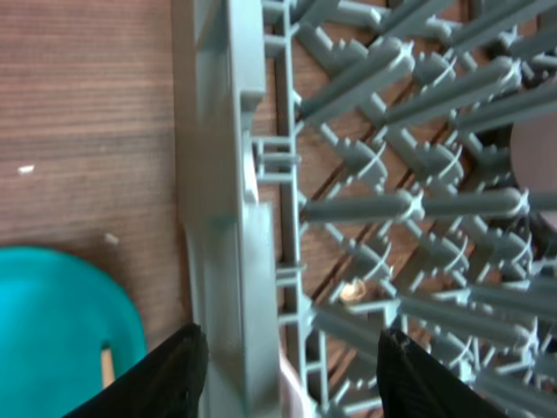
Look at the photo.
Which of the spot at pixel (494, 81) or the spot at pixel (153, 373) is the shorter distance from the camera?
1: the spot at pixel (153, 373)
2: the spot at pixel (494, 81)
1

Relative to the camera, is the spot at pixel (5, 257) farther off than the spot at pixel (322, 309)?
1: No
2: Yes
1

please estimate depth for the spot at pixel (443, 164)
1: 29.8 centimetres
2: 20.5 centimetres
2

What's the distance from my viewpoint to the spot at pixel (45, 317)?
1: 9.0 centimetres
2: 16.7 centimetres
3: 31.0 centimetres
2

distance from the spot at pixel (5, 257) to the spot at pixel (443, 164)?
1: 11.2 centimetres
2: 21.3 centimetres
2

What depth would a depth sensor at the camera report for the spot at pixel (189, 182)?
1: 31.2 centimetres
2: 15.9 centimetres
3: 61.2 centimetres
4: 8.1 centimetres
2

How far apart, point to point, are the spot at pixel (189, 182) and the spot at pixel (322, 309)?
1: 8.9 centimetres
2: 17.4 centimetres
1

